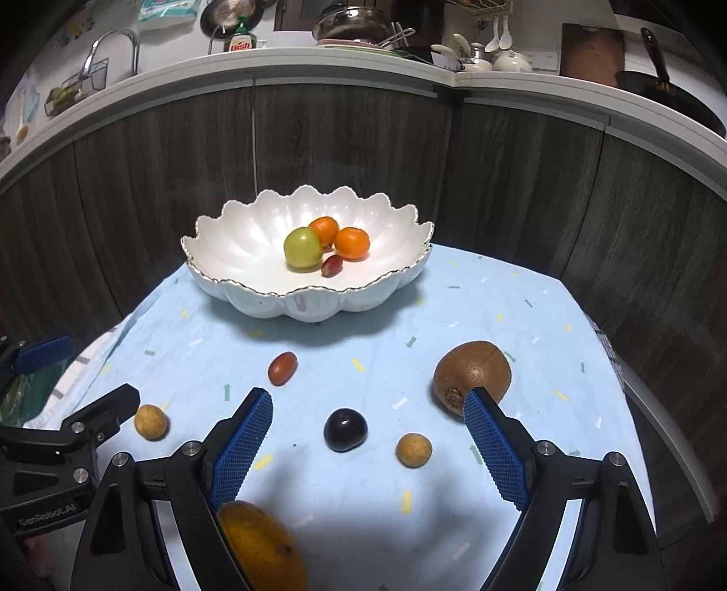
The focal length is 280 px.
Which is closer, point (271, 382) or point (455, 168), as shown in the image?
point (271, 382)

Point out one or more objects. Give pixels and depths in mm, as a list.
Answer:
- dark plum (346, 430): 162 mm

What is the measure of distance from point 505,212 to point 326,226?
364mm

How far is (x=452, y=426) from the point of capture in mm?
187

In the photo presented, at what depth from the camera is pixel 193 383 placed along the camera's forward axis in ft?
0.638

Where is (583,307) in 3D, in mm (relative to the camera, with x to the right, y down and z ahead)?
(359, -10, 364)

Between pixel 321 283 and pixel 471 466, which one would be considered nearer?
pixel 471 466

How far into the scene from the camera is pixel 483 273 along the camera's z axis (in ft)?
1.187

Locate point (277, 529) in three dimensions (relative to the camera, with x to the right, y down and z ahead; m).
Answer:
(-0.045, 0.109, 0.105)

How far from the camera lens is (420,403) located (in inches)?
8.00

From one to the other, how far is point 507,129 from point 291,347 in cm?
53.3

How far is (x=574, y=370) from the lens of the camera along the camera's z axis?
225 millimetres

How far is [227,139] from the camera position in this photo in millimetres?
394

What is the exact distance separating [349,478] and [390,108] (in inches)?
24.53

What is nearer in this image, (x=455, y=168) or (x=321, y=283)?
(x=321, y=283)

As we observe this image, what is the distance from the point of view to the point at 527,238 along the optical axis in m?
0.445

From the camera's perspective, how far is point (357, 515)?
0.135 meters

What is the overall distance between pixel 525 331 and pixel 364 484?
0.231 meters
